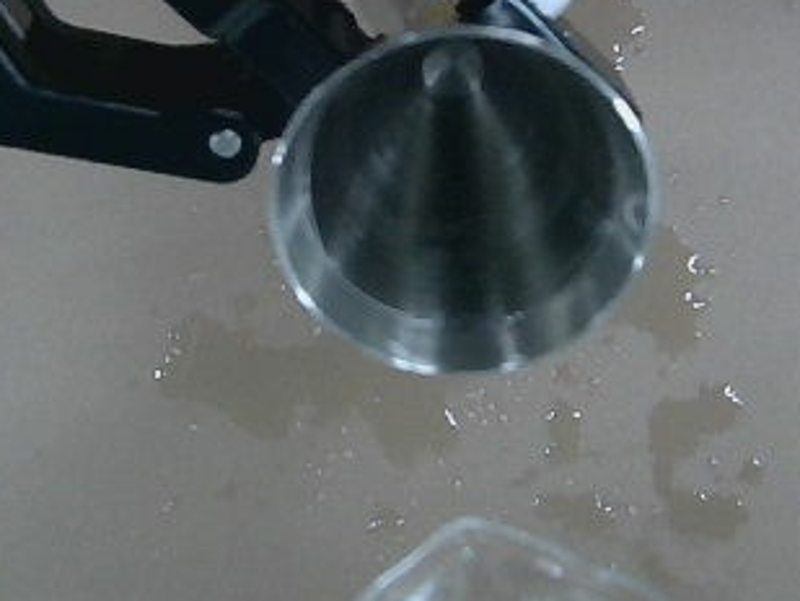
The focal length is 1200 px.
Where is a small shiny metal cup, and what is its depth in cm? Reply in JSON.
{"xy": [467, 190], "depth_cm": 17.0}
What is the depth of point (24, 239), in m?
0.38
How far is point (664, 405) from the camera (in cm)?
39.0
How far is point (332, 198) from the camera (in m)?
0.16
